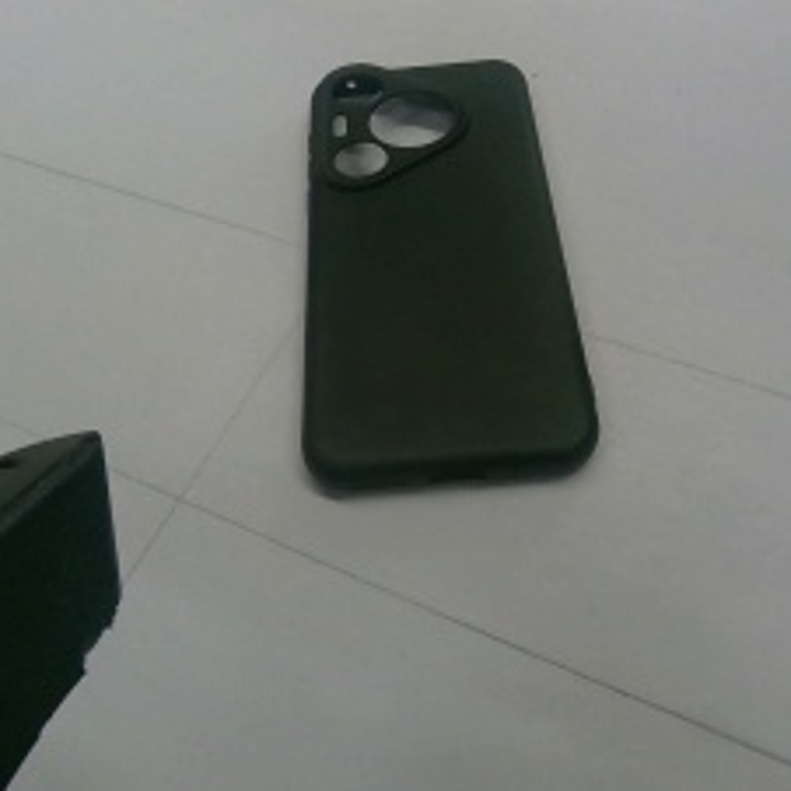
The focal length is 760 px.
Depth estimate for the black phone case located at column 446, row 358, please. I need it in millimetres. 212 millimetres
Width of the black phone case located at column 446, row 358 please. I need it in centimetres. 7.6 centimetres
